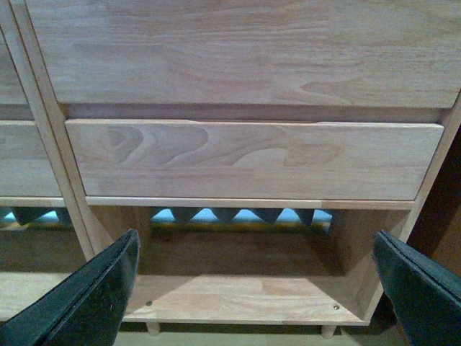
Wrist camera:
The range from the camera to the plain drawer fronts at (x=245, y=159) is 44.3 cm.
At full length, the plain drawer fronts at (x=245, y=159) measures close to 55.3 cm.
